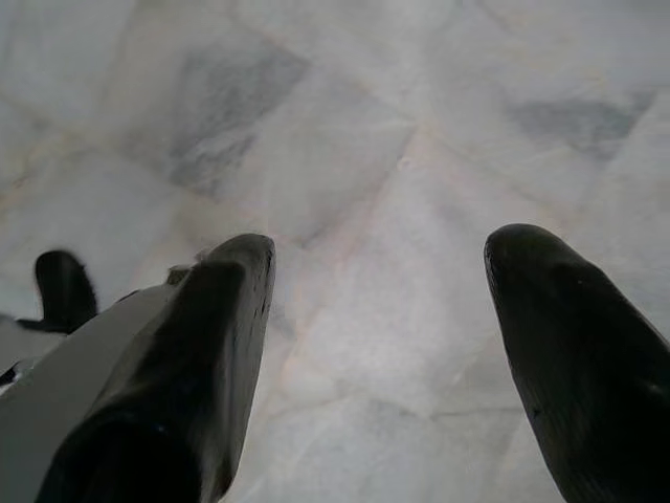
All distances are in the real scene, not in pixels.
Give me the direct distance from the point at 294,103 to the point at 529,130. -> 35.3 centimeters
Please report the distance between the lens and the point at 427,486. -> 68.3 centimeters
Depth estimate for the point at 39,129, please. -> 60.1 centimeters
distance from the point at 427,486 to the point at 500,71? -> 65.8 centimeters
